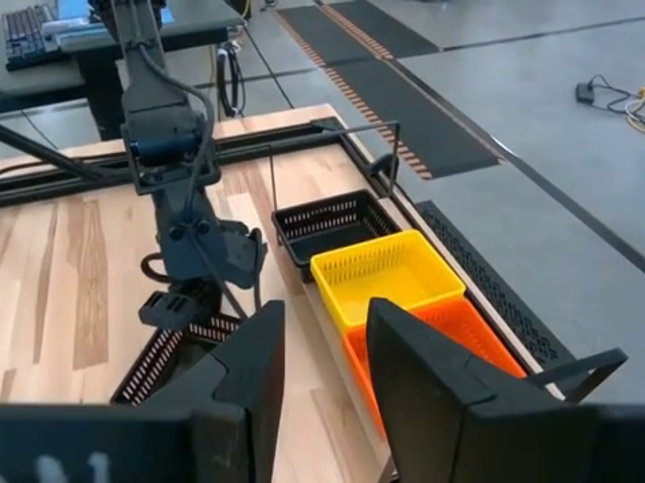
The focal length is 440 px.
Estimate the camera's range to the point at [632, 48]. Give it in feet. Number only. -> 12.3
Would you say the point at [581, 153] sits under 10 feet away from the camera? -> Yes.
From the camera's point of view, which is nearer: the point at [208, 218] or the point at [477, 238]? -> point at [208, 218]
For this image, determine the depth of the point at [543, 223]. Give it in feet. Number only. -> 7.1
